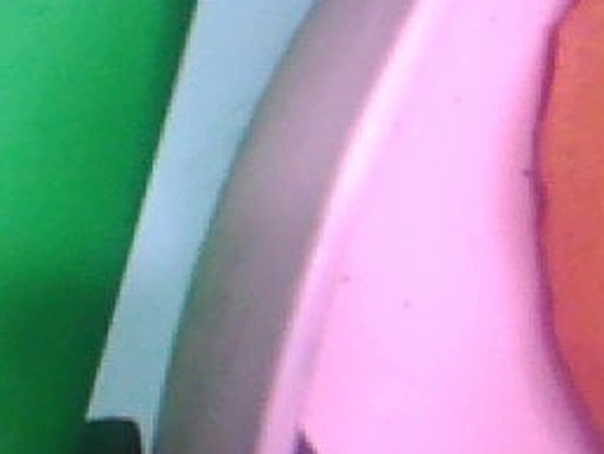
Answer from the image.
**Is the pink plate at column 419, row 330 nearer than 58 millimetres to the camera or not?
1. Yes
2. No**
2.

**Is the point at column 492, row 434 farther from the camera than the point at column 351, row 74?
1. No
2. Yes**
2.

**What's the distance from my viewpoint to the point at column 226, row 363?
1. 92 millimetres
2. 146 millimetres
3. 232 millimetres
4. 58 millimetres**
1.

